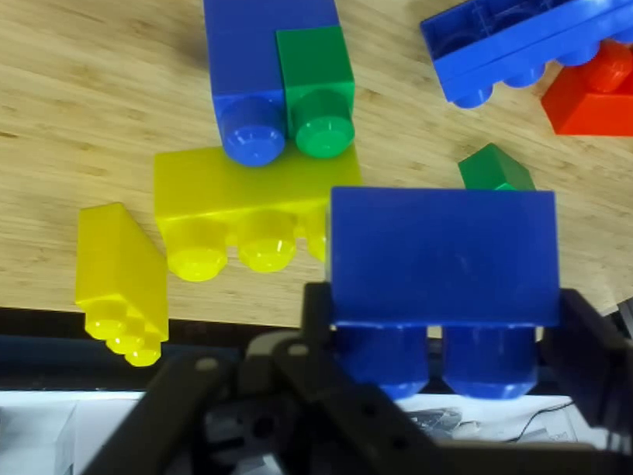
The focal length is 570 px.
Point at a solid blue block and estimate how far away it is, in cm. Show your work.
Location: (441, 253)
Edges: (329, 256), (557, 256)
Size in pixels = 557 - 329 = 228 px
True size ~ 6.2 cm
Distance from the camera = focal length * true size / size in pixels = 570 * 6.2 / 228 = 15.5 cm
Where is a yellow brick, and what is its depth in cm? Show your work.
Location: (227, 204)
Edges: (254, 168), (266, 271)
Size in pixels = sqrt((266 - 254)**2 + (271 - 168)**2) = 104 px
True size ~ 4.8 cm
Distance from the camera = focal length * true size / size in pixels = 570 * 4.8 / 104 = 26.3 cm
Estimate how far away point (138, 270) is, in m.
0.422
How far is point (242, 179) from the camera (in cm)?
26.2
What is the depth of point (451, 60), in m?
0.309
